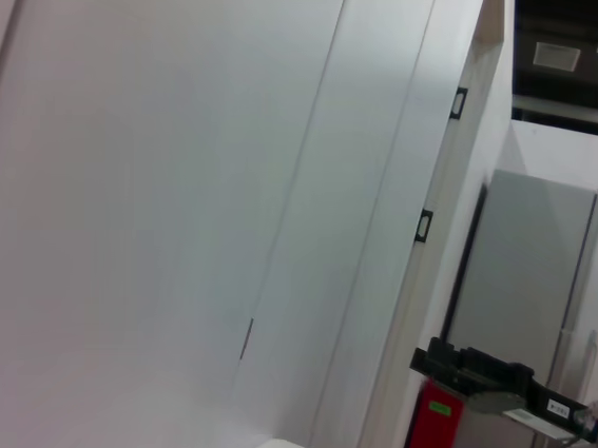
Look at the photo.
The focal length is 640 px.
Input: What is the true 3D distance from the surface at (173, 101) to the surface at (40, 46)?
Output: roughly 11.6 centimeters
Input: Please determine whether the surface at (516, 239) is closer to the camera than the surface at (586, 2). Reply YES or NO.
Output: YES
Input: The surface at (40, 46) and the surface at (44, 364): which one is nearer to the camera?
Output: the surface at (40, 46)
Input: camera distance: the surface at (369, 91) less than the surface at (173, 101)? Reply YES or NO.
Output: NO
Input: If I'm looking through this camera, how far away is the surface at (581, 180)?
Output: roughly 229.8 centimeters
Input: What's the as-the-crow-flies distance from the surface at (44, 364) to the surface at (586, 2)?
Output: roughly 313.9 centimeters
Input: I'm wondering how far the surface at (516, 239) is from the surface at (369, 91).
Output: roughly 154.5 centimeters
